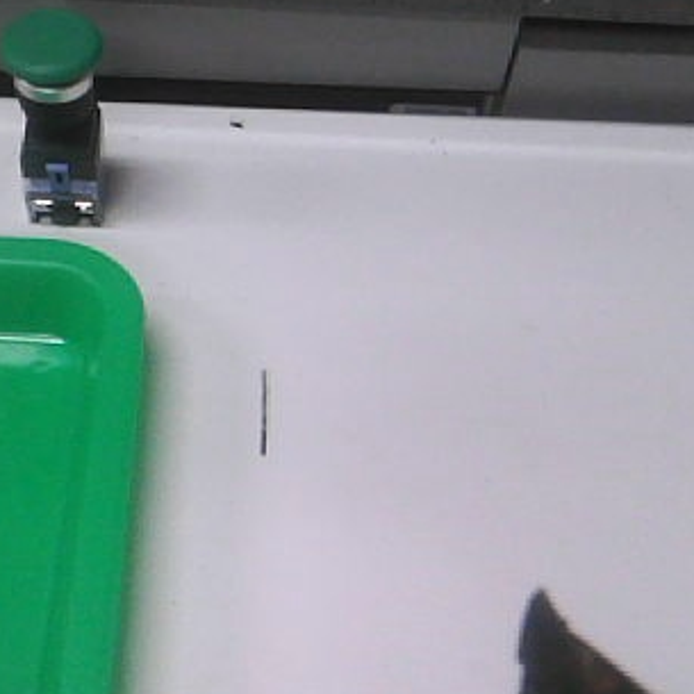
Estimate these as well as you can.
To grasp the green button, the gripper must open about 35 mm.
